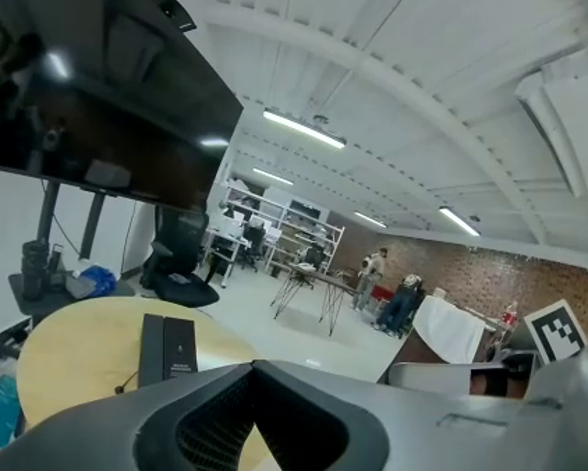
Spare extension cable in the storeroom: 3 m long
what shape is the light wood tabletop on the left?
It has a rounded outline.
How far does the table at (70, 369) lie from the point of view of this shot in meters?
0.19 metres.
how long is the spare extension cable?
3 m
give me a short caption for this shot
Tilted wrist-camera view of a busy workshop
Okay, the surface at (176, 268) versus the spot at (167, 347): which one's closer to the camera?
The spot at (167, 347).
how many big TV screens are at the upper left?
one
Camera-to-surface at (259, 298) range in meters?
2.95 metres.
